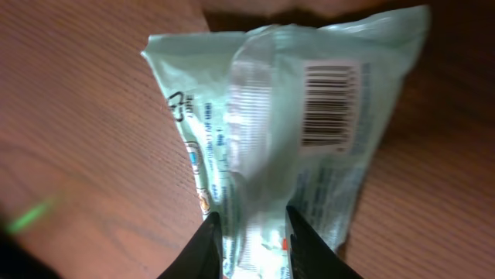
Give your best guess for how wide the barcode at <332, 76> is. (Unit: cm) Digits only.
1.8
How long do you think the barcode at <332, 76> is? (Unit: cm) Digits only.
3.2
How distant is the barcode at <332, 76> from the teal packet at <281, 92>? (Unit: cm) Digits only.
1.7
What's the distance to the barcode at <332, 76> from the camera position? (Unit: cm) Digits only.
8.0
